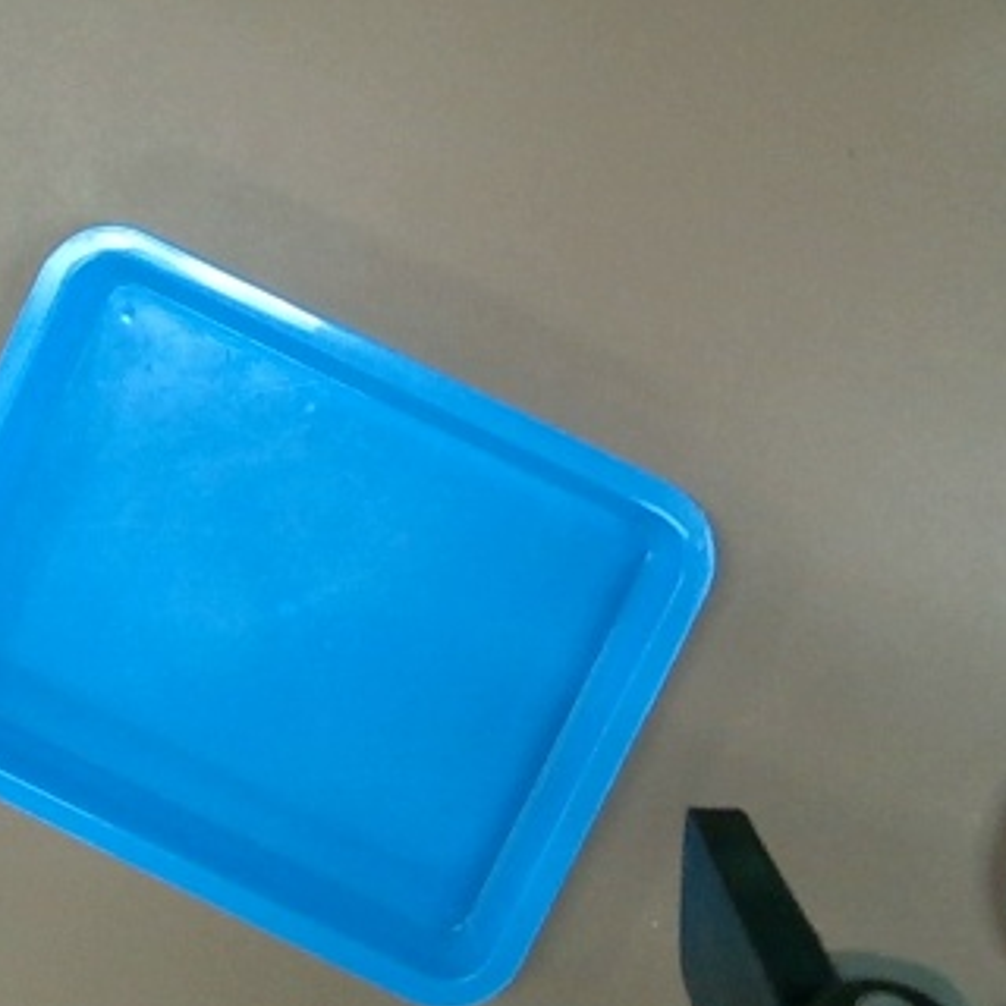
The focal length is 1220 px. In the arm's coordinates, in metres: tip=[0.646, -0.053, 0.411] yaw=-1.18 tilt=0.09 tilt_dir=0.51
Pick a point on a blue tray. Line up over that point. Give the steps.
Blue tray: pixel (259, 605)
Where the gripper would land: (390, 547)
Error right in the image: about -0.064 m
Error up in the image: about -0.027 m
Image right, in the arm's axes = (cos(yaw), sin(yaw)) = (cos(-1.18), sin(-1.18)) = (0.381, -0.925)
Image up, in the arm's axes = (-sin(yaw), cos(yaw)) = (0.925, 0.381)
Move = error right * image right + error up * image up = -0.064 * (0.381, -0.925) + (-0.027) * (0.925, 0.381) = (-0.049, 0.049) m
Target = tip + move = (0.646, -0.053) + (-0.049, 0.049) = (0.597, -0.004) m
Length of the move = sqrt((-0.049)^2 + 0.049^2) = 0.069 m
Lined up already (within 0.02 m)? 0.069 >= 0.02, so no
